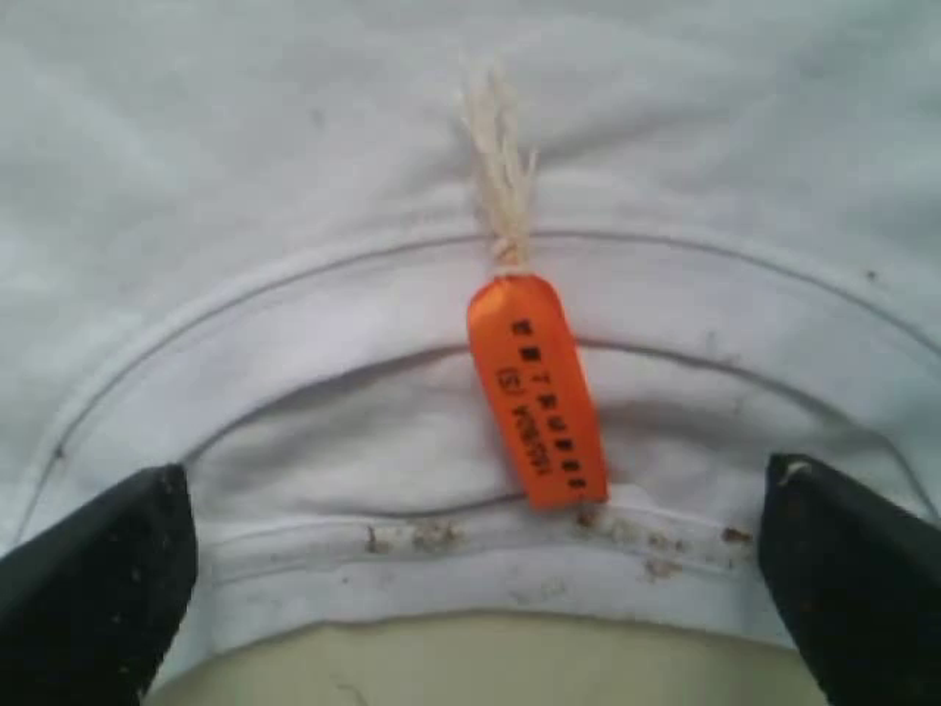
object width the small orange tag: 1.5 centimeters
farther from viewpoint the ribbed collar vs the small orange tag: the ribbed collar
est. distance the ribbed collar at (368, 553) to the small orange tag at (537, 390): 5.1 centimeters
